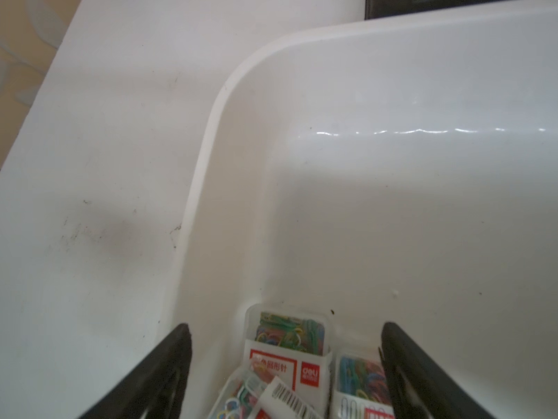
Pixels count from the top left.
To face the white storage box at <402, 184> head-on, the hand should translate 80 millimeters right and 29 millimeters up.
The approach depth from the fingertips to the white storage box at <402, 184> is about 86 millimeters.
